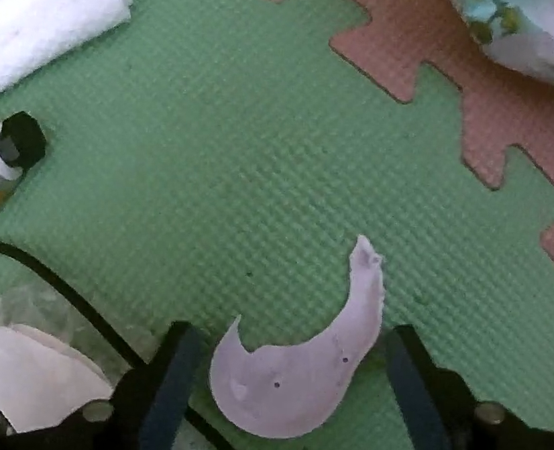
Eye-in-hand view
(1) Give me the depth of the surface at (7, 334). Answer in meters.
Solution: 0.112 m
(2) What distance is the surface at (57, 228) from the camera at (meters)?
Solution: 0.121 m
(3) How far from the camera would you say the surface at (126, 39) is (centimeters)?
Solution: 12.3 cm
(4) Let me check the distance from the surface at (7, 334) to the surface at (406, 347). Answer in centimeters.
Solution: 12.4 cm
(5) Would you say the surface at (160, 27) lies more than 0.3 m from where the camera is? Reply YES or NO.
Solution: NO
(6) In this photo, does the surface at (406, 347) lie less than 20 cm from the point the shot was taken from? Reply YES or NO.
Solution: YES
